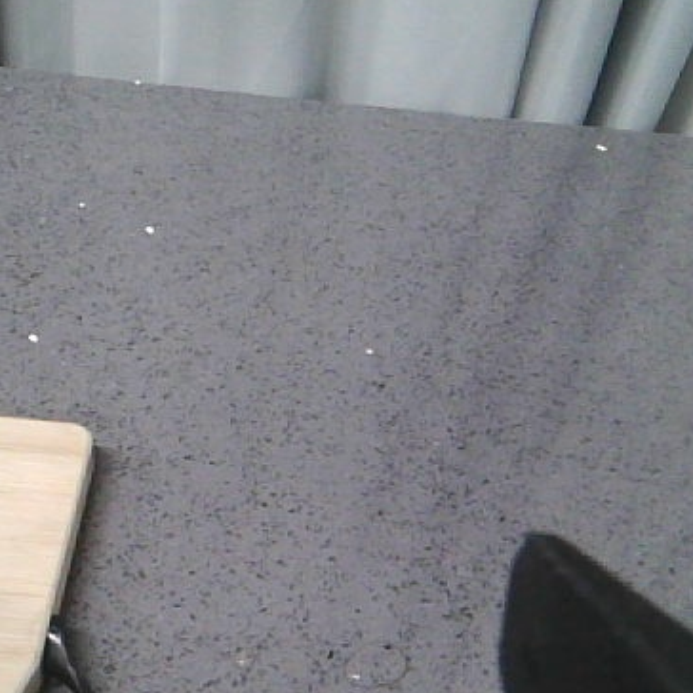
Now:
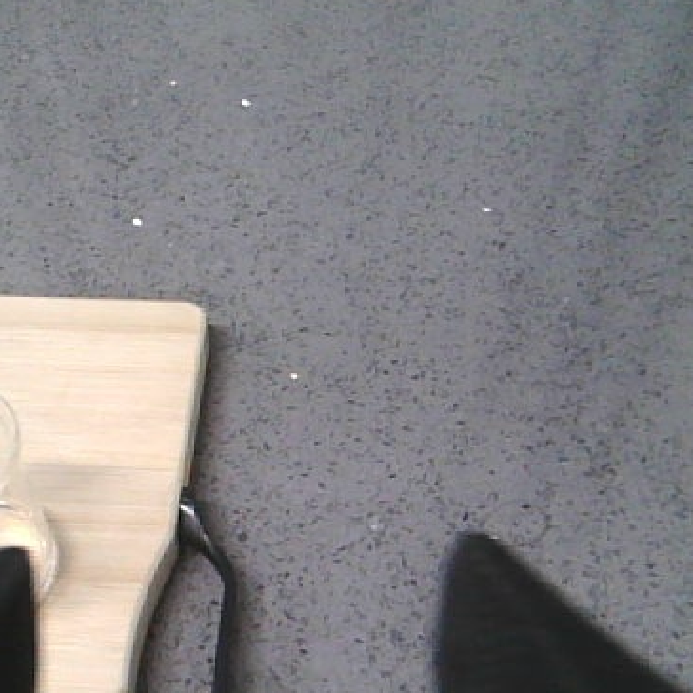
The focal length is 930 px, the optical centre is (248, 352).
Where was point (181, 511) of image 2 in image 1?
[49, 640]
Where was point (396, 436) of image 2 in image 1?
[270, 570]
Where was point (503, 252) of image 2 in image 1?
[381, 393]
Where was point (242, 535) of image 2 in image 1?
[109, 667]
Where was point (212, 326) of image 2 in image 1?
[98, 448]
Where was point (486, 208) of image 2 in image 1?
[368, 350]
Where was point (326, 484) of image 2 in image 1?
[197, 616]
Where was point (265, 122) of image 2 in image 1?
[167, 251]
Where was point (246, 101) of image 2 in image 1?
[150, 229]
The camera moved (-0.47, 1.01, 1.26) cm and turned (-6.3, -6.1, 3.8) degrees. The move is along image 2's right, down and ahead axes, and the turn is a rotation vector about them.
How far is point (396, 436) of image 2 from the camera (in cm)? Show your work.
Same point in image 1: (270, 570)
Lens distortion: small
Without the rotation = (270, 570) rotated by (6.3, 6.1, -3.8) degrees = (379, 461)
Parallax in y = 461 - 436 = 25 px
Pixels from centre = 461 - 352 = 109 px
Depth = (focal length · move down - pixels from centre · move ahead) / parallax = (930 · 1.01 - 109 · 1.26) / 25 = (939.3 - 137.34) / 25 = 801.96 / 25 = 32.1 cm
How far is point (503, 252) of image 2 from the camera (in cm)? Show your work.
Same point in image 1: (381, 393)
Lens distortion: small
Without the rotation = (381, 393) rotated by (6.3, 6.1, -3.8) degrees = (483, 278)
Parallax in y = 278 - 252 = 26 px
Pixels from centre = 278 - 352 = -74 px
Depth = (focal length · move down - pixels from centre · move ahead) / parallax = (930 · 1.01 - (-74) · 1.26) / 26 = (939.3 - (-93.24)) / 26 = 1032.54 / 26 = 39.7 cm
